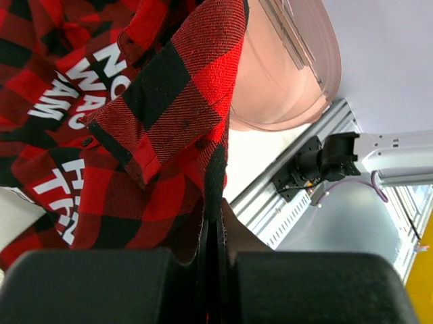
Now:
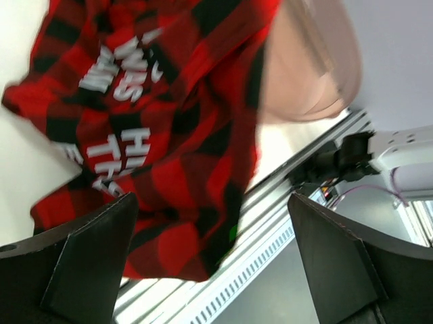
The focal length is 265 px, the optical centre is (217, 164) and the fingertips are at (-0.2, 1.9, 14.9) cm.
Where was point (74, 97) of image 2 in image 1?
[17, 132]
